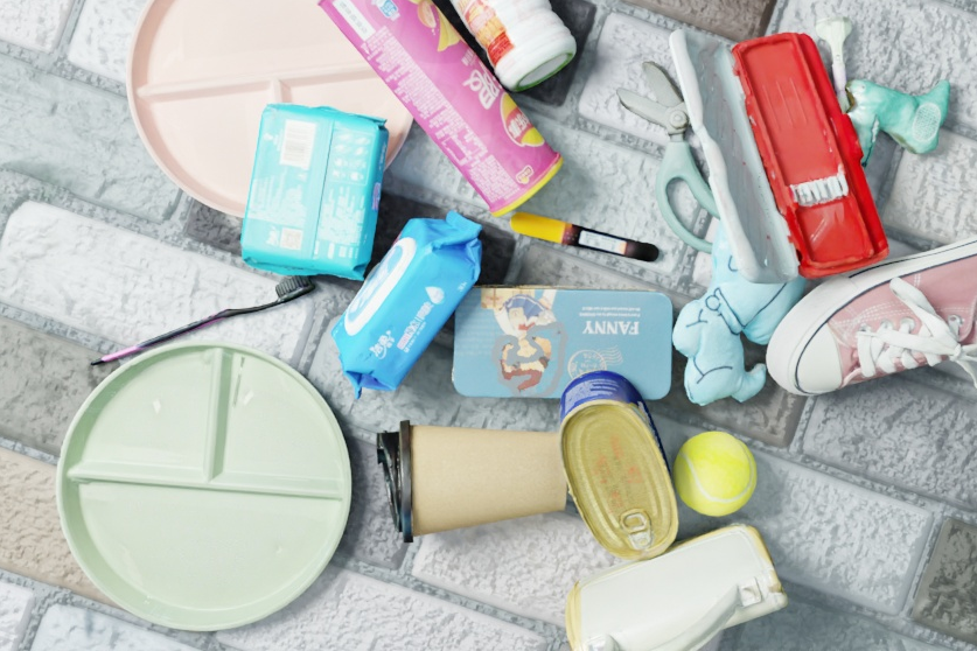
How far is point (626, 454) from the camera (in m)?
0.79
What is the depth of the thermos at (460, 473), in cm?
83.2
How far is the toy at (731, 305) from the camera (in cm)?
84.3
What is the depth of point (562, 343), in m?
0.81
